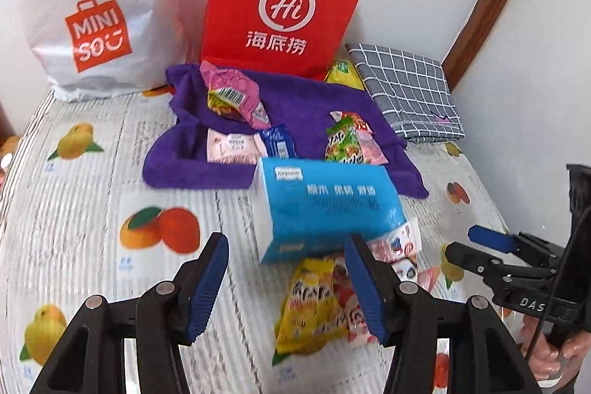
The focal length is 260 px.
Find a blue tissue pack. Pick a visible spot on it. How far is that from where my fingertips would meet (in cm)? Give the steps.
Where the fingertips would meet: at (286, 239), depth ~ 13.1 cm
Blue tissue pack: at (306, 204), depth ~ 22.4 cm
Forward = object depth - fingertip depth = 22.4 - 13.1 = 9.3 cm
Right of the fingertips ~ 1.7 cm
Down from the fingertips ~ -0.8 cm
Total distance = sqrt(forward**2 + right**2 + down**2) = sqrt(9.3**2 + 1.7**2 + (-0.8)**2) = 9.5 cm
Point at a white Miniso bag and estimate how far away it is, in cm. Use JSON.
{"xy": [102, 28], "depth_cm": 22.7}
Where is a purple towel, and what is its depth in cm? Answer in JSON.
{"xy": [301, 104], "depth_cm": 42.0}
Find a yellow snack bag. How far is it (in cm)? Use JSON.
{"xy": [343, 72], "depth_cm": 46.5}
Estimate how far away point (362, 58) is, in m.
0.48
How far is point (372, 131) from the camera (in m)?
0.42
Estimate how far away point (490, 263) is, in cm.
13.8
